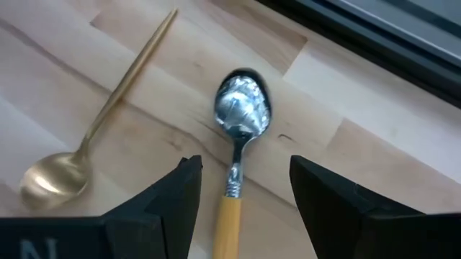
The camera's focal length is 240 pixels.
**If a detector's box for the orange handle landed squarely on the thin gold spoon seen at (55, 180), is the box displaced to the left or right of where it belongs? Format: JSON**
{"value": "left"}

**Cropping slivers off the image's lower edge, which object is lost sooner, the orange handle or the silver spoon seen at (242, 104)? Format: JSON**
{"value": "the orange handle"}

**Which of the orange handle or the thin gold spoon seen at (55, 180) survives longer if the picture is cropped downward from its top? Format: JSON**
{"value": "the orange handle"}

**To close the gap between the orange handle and the thin gold spoon seen at (55, 180) by moving only the thin gold spoon seen at (55, 180), which way should the arm slide it in the image, right or left? Format: JSON**
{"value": "right"}

